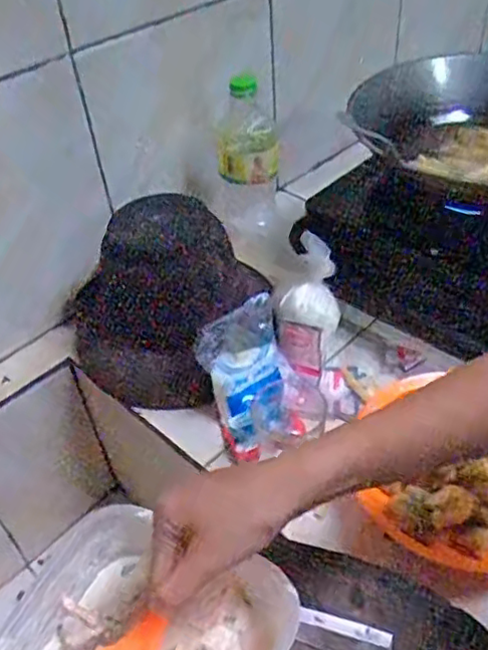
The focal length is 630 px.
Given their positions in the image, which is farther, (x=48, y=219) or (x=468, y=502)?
(x=48, y=219)

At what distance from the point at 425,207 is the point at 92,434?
50.7 centimetres

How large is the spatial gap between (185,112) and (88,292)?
254 mm

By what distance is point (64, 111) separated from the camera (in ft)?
2.237

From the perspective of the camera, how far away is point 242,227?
847 millimetres

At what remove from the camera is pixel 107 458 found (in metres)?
0.860

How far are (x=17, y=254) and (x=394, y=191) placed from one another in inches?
16.38

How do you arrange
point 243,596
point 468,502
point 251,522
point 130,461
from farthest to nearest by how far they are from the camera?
point 130,461 → point 468,502 → point 243,596 → point 251,522

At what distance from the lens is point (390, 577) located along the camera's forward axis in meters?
0.478

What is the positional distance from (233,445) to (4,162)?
38.1 centimetres

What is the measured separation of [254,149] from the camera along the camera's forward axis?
0.746 meters

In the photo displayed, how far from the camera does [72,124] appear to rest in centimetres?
69.4

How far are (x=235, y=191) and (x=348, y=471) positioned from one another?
0.542 meters

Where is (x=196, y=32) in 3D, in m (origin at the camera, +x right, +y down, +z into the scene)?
(-0.052, -0.318, 0.690)

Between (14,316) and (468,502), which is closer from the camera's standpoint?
(468,502)

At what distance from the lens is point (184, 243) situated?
2.134ft

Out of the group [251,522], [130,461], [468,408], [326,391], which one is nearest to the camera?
[251,522]

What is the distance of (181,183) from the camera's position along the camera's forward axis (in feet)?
2.612

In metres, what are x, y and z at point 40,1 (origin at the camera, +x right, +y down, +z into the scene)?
(-0.191, -0.303, 0.596)

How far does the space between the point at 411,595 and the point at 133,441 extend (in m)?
0.482

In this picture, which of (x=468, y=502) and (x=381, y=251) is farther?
(x=381, y=251)

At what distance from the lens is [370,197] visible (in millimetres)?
687

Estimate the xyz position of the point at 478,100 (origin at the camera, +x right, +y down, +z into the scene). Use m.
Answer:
(0.325, -0.310, 0.872)
